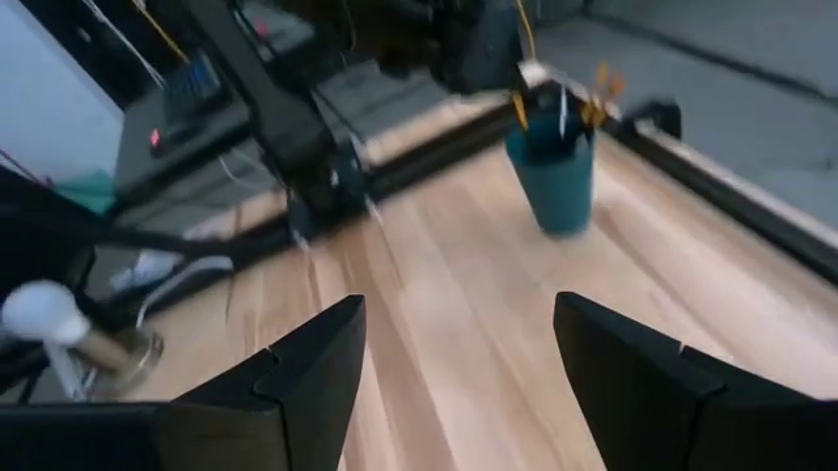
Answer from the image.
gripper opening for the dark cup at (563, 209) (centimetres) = 6.6
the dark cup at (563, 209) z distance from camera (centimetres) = 41.3
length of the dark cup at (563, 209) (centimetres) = 11.8
